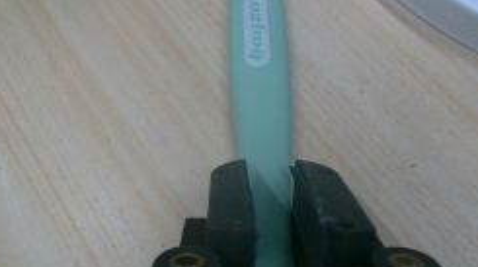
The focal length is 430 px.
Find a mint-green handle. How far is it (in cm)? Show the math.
Location: (258, 43)
Opposite edges: (234, 118), (290, 115)
Size in the image = sqrt((290 - 234)^2 + (118 - 115)^2) = 56 px
Actual size: about 1.5 cm
Depth = focal length * actual size / size in the image = 430 * 1.5 / 56 = 11.5 cm
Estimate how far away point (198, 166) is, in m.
0.120
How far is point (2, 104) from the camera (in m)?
0.132
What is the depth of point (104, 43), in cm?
13.5
